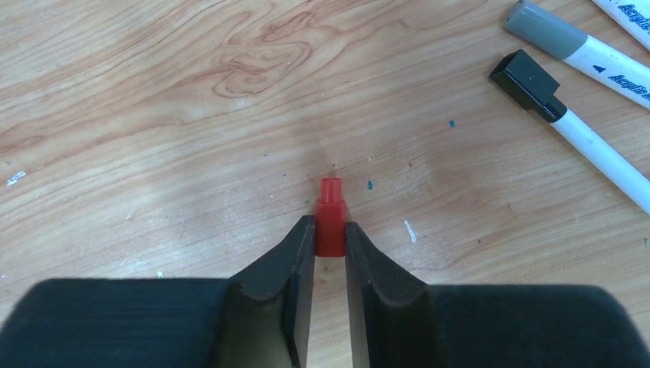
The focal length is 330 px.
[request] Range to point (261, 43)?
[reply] About 142 mm.
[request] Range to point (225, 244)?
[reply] About 153 mm.
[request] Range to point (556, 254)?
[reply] About 157 mm.
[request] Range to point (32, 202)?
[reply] About 149 mm.
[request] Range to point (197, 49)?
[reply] About 141 mm.
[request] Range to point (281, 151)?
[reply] About 148 mm.
